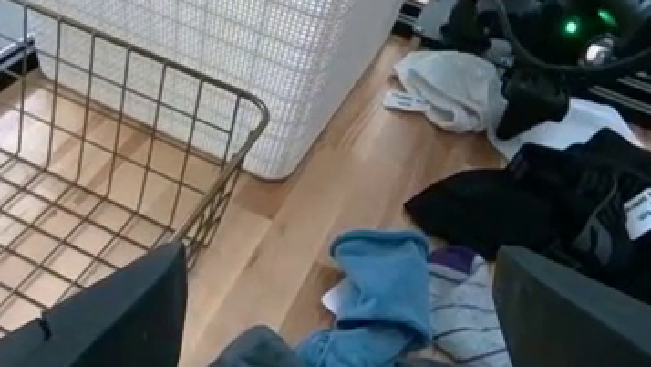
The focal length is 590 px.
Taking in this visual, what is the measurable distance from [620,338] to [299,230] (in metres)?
0.41

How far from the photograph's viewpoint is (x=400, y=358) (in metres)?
0.40

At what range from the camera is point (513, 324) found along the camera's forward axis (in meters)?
0.10

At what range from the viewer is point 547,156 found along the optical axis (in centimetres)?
56.0

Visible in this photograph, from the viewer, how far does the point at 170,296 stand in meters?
0.09

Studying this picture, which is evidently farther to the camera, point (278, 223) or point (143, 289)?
point (278, 223)

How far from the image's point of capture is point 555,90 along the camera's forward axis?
0.54m

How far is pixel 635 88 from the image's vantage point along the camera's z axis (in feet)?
2.56

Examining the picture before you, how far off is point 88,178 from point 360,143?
0.836ft

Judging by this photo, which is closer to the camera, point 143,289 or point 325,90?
point 143,289

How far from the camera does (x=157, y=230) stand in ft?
1.46

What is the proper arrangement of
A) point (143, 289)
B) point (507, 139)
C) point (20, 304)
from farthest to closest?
point (507, 139), point (20, 304), point (143, 289)

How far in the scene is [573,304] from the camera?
0.273 ft

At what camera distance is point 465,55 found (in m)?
0.65

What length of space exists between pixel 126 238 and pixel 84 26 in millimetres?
154

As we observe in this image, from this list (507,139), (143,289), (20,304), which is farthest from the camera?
(507,139)

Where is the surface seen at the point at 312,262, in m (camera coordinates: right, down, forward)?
(-0.011, 0.061, 0.460)

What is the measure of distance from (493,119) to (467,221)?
16.1 centimetres

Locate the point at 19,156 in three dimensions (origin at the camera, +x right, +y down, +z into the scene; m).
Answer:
(-0.253, -0.023, 0.470)

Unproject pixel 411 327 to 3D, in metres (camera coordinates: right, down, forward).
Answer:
(0.056, 0.096, 0.400)

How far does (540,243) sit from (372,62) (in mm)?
288

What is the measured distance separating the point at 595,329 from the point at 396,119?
0.56 meters

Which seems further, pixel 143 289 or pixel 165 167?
pixel 165 167
